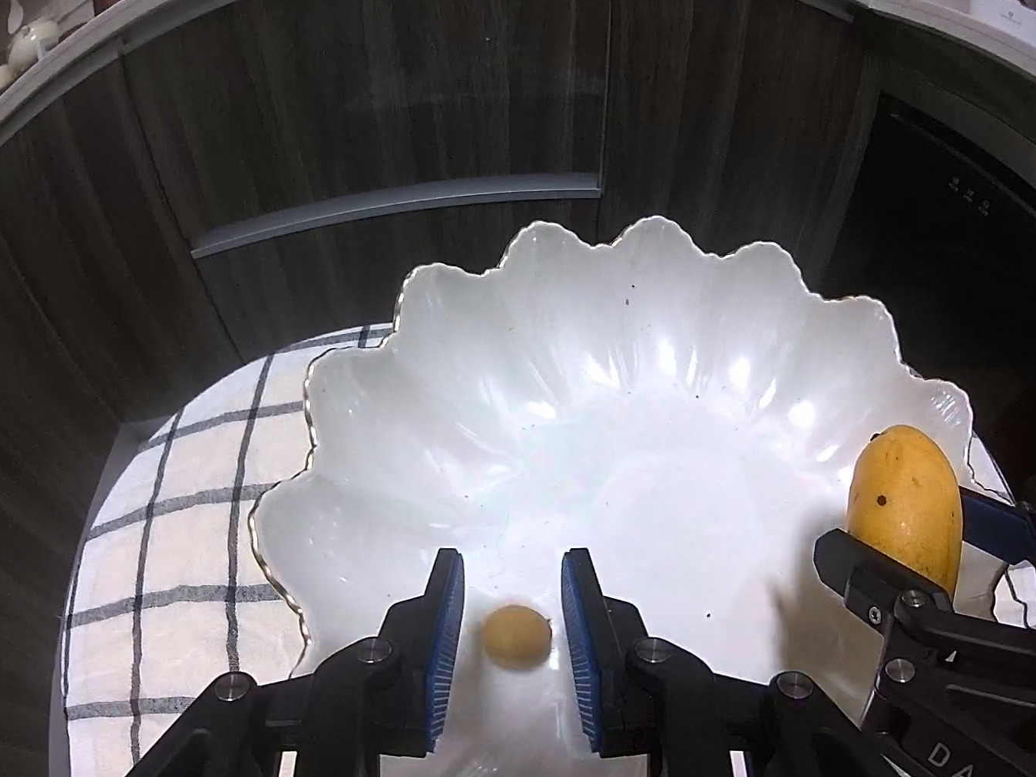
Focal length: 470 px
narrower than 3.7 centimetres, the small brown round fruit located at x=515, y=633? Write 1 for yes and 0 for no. 1
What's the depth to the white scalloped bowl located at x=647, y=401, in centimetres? 23 centimetres
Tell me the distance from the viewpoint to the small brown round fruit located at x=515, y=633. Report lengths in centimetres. 16 centimetres
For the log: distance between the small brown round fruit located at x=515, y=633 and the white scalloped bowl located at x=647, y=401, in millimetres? 130 millimetres
